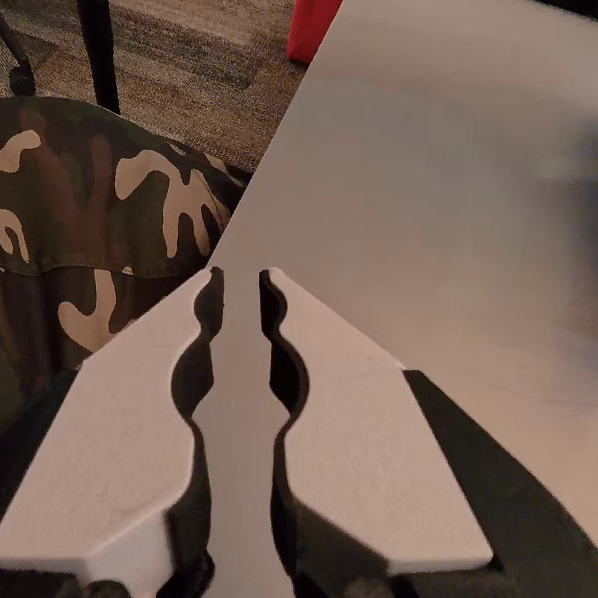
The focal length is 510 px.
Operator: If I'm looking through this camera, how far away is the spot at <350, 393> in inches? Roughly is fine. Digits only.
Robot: 4
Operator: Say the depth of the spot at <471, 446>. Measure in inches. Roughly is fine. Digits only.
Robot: 3
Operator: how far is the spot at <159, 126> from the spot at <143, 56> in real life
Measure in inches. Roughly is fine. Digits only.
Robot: 11
